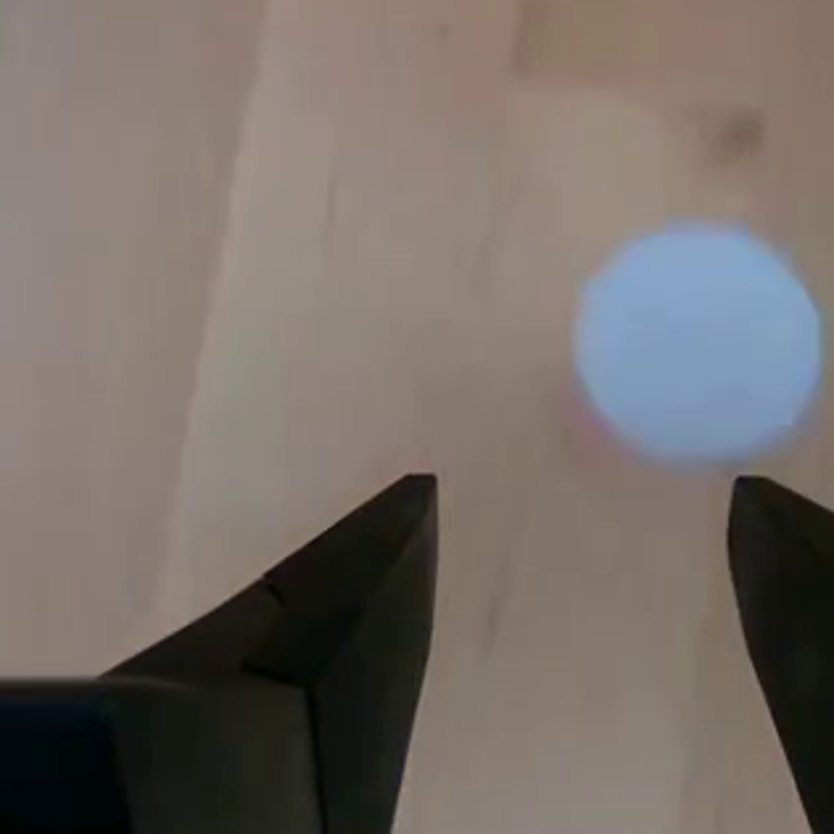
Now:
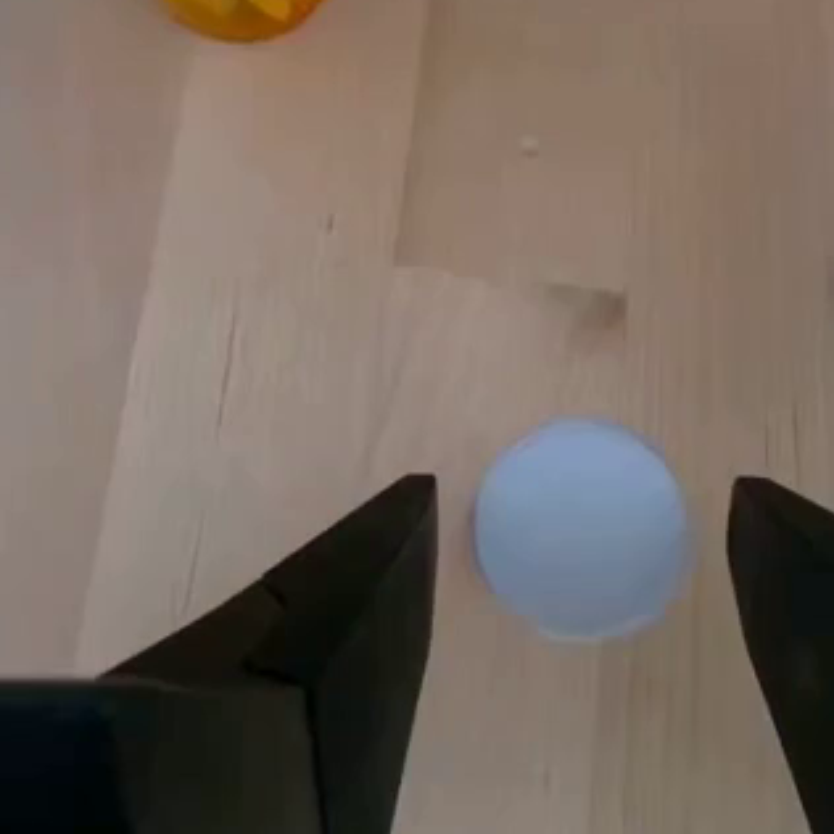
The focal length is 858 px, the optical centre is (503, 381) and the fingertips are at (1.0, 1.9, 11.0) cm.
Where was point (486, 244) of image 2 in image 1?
[612, 58]
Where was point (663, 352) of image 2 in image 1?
[801, 182]
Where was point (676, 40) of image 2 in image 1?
out of view
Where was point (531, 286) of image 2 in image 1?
[658, 105]
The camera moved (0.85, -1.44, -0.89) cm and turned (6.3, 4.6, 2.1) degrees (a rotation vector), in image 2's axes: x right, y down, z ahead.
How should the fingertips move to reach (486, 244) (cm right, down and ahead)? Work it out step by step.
Same point in image 1: (612, 58)
Lens distortion: small
Without the rotation = (612, 58) rotated by (-6.3, -4.6, -2.1) degrees = (530, 161)
Parallax in y = 161 - 244 = -83 px
Pixels from centre = 161 - 381 = -220 px
Depth = (focal length * move down - pixels from centre * move ahead) / parallax = (858 * (-1.44) - (-220) * (-0.89)) / (-83) = (-1235.52 - 195.8) / (-83) = -1431.32 / (-83) = 17.2 cm
Right of the camera = (x - centre x) * depth / focal length = (486 - 503) * 17.2 / 858 = -0.3 cm
Down from the camera = (y - centre y) * depth / focal length = (244 - 381) * 17.2 / 858 = -2.7 cm
Offset = (right, down, depth) - fingertips = (-0.3, -2.7, 17.2) - (1.0, 1.9, 11.0) = (-1.3, -4.6, 6.2) cm
Between the fingers? no
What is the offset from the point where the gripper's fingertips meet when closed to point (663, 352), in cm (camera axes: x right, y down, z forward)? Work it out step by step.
Same point in image 1: (801, 182)
Lens distortion: small
Without the rotation = (801, 182) rotated by (-6.3, -4.6, -2.1) degrees = (715, 274)
Parallax in y = 274 - 352 = -78 px
Pixels from centre = 274 - 381 = -107 px
Depth = (focal length * move down - pixels from centre * move ahead) / parallax = (858 * (-1.44) - (-107) * (-0.89)) / (-78) = (-1235.52 - 95.23) / (-78) = -1330.75 / (-78) = 17.1 cm
Right of the camera = (x - centre x) * depth / focal length = (663 - 503) * 17.1 / 858 = 3.2 cm
Down from the camera = (y - centre y) * depth / focal length = (352 - 381) * 17.1 / 858 = -0.6 cm
Offset = (right, down, depth) - fingertips = (3.2, -0.6, 17.1) - (1.0, 1.9, 11.0) = (2.2, -2.5, 6.1) cm
Between the fingers? no
